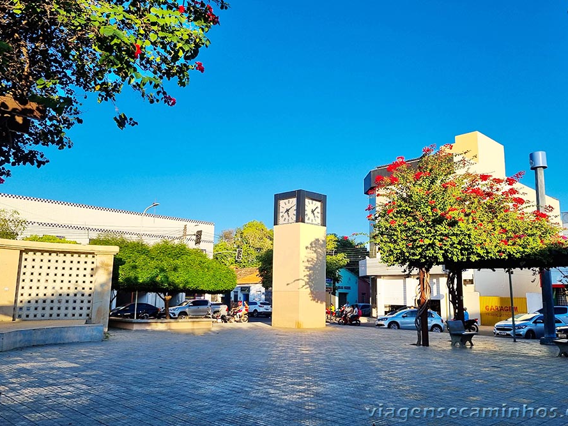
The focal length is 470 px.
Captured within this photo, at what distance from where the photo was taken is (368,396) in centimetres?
699

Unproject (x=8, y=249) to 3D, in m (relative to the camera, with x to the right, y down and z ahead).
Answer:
(-8.59, 1.14, 14.93)

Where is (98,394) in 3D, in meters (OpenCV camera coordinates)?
(-2.68, 2.62, 6.87)

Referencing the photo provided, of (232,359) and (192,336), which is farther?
(192,336)

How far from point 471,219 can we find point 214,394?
9273mm

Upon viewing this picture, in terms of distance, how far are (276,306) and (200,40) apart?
19771 mm

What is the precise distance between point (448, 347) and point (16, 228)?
2835 cm

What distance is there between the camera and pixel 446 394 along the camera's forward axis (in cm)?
721

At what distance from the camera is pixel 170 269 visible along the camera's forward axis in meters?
21.3

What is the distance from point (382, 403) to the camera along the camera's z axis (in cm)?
655

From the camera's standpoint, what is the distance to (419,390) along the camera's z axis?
750 cm

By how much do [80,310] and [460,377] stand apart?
12539mm

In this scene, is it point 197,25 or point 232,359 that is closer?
point 197,25

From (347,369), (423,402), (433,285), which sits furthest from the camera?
(433,285)

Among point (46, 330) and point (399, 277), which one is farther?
point (399, 277)

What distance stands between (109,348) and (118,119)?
29.6 feet

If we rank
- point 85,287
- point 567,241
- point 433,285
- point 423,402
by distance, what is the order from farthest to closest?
point 433,285, point 85,287, point 567,241, point 423,402

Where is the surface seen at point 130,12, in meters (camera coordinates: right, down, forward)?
(-1.69, -2.21, 5.23)

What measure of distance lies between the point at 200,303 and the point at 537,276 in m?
24.7

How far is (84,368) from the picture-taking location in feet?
30.0

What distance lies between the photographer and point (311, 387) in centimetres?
771

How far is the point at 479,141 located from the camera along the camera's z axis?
111ft

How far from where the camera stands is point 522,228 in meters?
13.3
